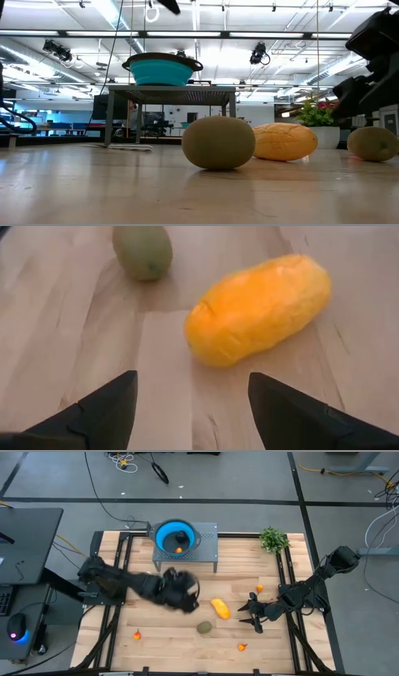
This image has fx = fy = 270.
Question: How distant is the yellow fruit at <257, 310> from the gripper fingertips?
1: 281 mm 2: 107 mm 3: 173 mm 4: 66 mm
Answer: 4: 66 mm

